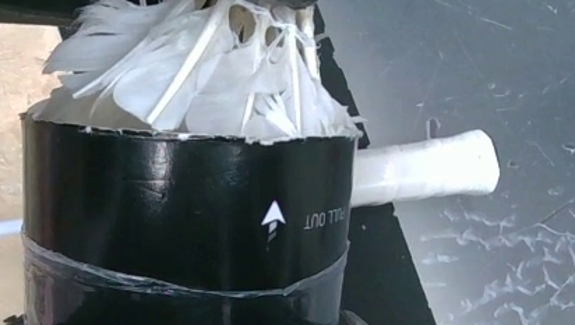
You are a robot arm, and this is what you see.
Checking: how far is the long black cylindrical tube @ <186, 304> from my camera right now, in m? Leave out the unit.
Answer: 0.091
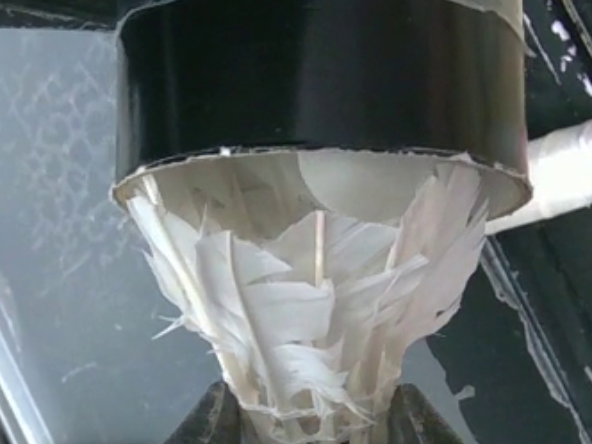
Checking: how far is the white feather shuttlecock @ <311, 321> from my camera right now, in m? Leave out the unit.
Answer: 0.112
